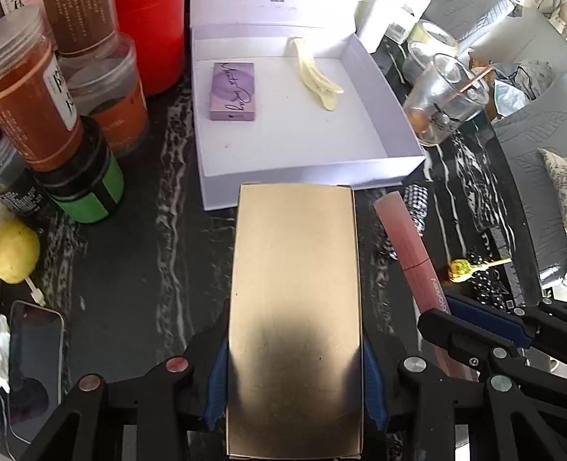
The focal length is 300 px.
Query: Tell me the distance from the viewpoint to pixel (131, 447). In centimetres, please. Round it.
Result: 19 centimetres
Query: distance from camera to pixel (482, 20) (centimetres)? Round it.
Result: 44 centimetres
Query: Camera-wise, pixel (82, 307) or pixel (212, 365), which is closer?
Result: pixel (212, 365)
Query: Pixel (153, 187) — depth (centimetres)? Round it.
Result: 28 centimetres
